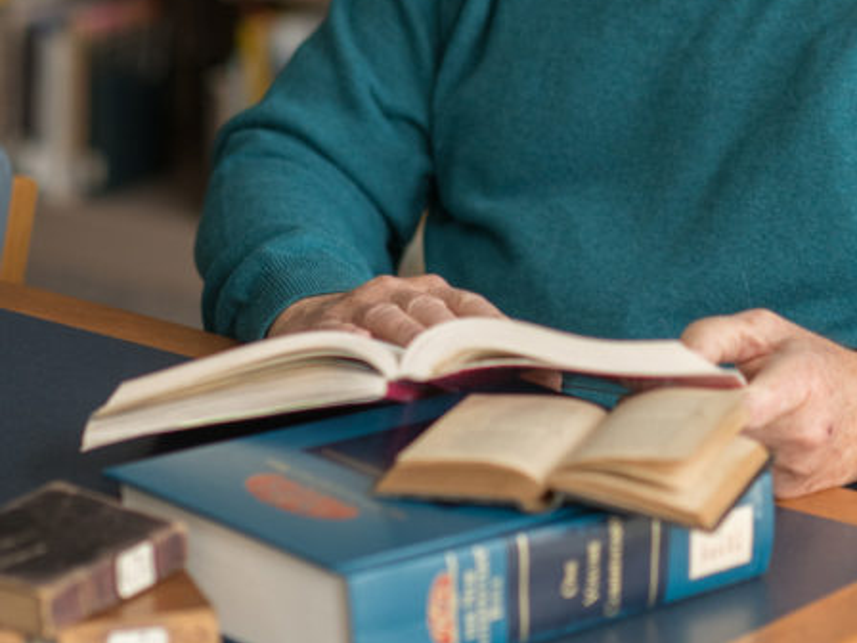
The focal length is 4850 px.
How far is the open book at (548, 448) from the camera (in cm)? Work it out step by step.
Opposite edges: (386, 473), (766, 461)
Actual size ≈ 17.5 cm
Apparent size = √((766 − 386)² + (473 − 461)²) = 380 px
Distance from the camera = focal length × actual size / apparent size = 4850 × 17.5 / 380 = 223.4 cm
